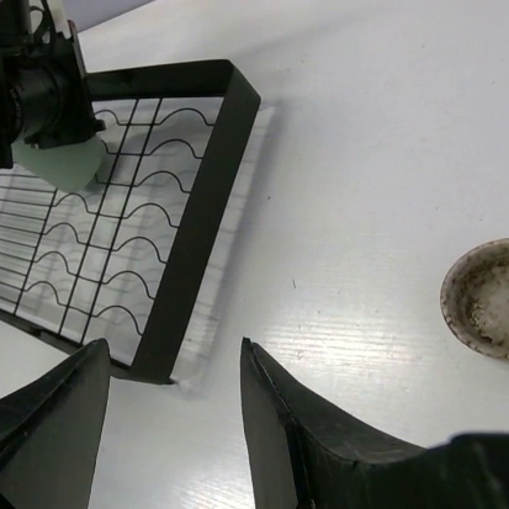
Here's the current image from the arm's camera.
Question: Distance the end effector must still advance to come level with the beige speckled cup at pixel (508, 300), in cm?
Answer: 11.2

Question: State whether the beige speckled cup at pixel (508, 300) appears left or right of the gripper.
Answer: right

